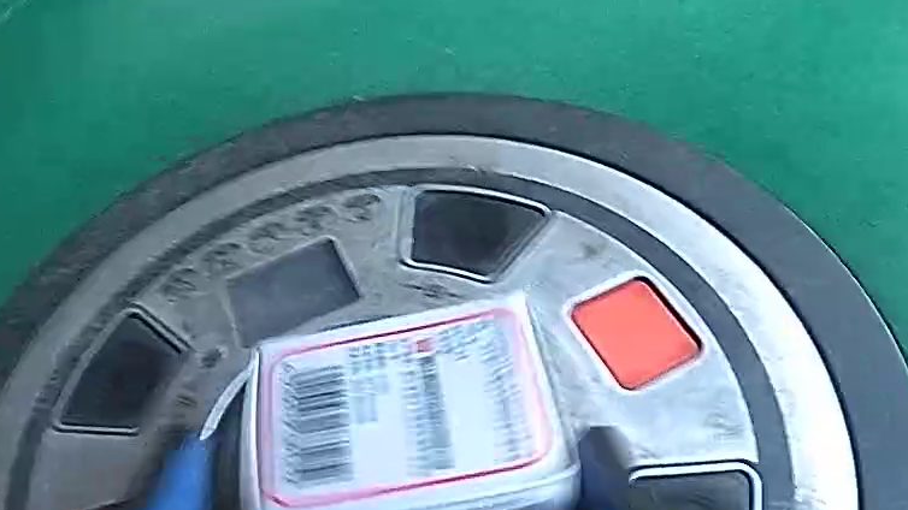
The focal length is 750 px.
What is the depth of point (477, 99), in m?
0.22
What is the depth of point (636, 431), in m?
0.14
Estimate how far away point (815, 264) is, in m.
0.16
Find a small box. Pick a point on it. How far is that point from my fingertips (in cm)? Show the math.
Where the fingertips would meet: at (396, 452), depth: about 12.9 cm
Small box: at (407, 448), depth: about 10.9 cm
Ahead = object depth - fingertip depth = 10.9 - 12.9 = -2.0 cm
Right of the fingertips: about 0.2 cm
Down from the fingertips: about -0.6 cm
Distance = sqrt(ahead^2 + right^2 + down^2) = sqrt((-2.0)^2 + 0.2^2 + (-0.6)^2) = 2.1 cm
